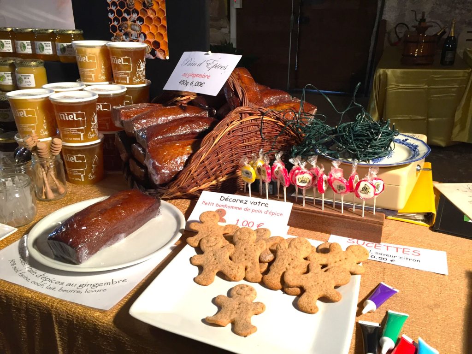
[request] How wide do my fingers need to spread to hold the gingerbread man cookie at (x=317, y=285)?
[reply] Roughly 7.0 centimetres.
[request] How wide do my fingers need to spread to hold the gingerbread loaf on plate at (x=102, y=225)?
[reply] Roughly 7.1 centimetres.
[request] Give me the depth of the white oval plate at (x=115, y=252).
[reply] Roughly 87.9 centimetres.
